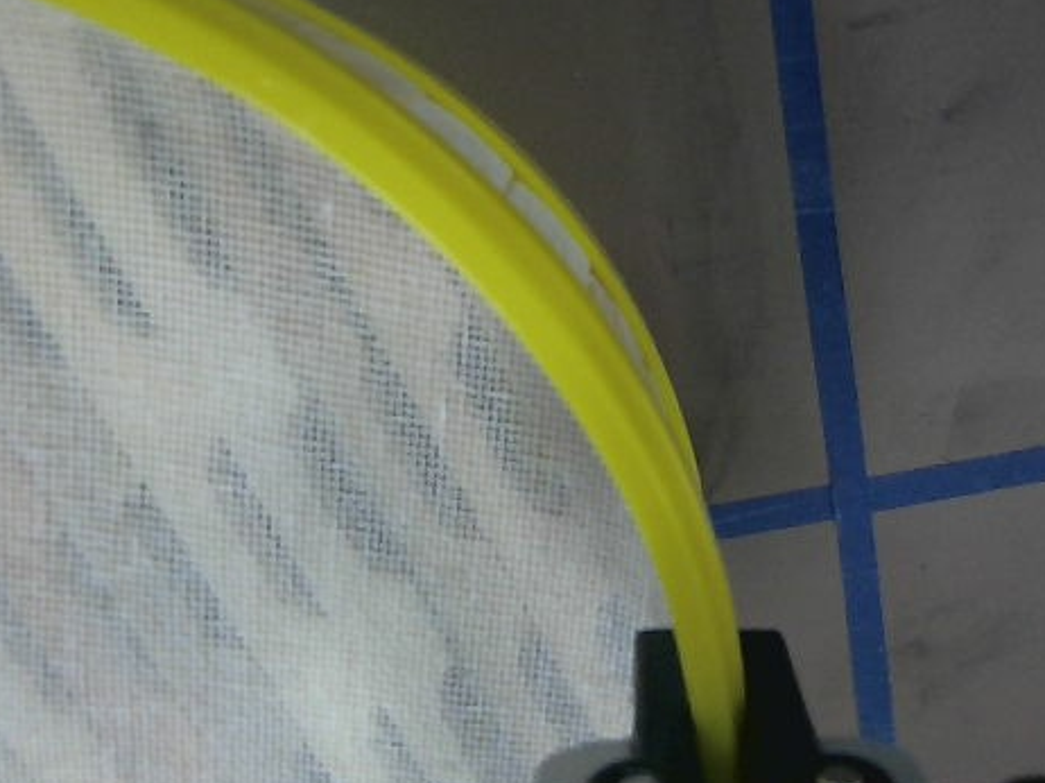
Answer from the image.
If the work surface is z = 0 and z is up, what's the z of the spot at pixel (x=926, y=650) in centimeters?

0.0

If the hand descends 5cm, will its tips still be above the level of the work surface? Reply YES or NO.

YES

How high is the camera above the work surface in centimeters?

25.3

